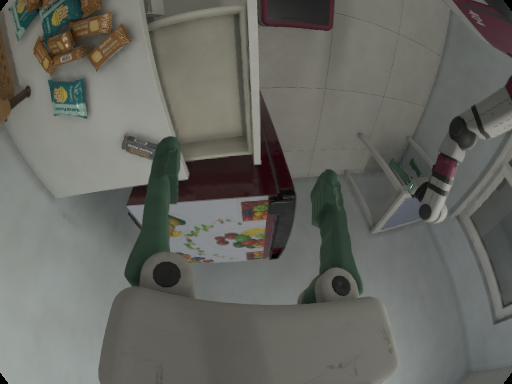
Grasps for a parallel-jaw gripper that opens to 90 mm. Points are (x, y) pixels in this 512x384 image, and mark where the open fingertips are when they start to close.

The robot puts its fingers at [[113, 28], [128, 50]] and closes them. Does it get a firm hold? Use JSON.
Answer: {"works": true}

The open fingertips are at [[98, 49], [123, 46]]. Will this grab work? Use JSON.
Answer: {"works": false, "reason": "too_narrow"}

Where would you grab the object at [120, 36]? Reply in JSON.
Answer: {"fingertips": [[103, 37], [117, 58]]}

